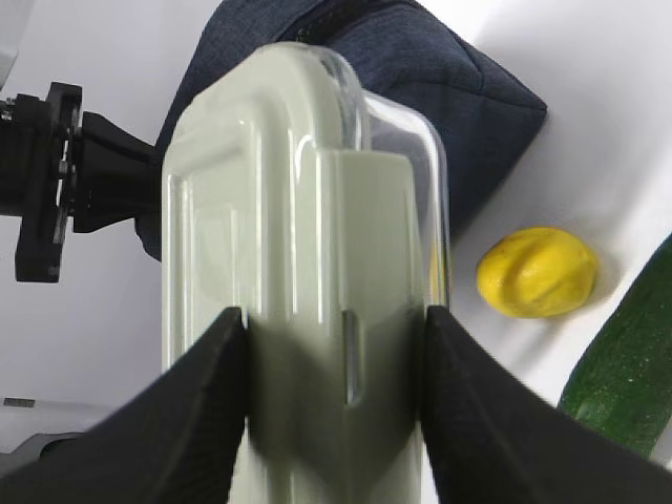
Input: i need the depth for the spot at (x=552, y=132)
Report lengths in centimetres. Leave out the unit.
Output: 36
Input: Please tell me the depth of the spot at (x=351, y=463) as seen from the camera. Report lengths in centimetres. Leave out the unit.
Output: 9
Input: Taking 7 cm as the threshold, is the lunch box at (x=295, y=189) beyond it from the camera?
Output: Yes.
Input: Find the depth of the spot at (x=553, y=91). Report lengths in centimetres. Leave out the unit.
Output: 37
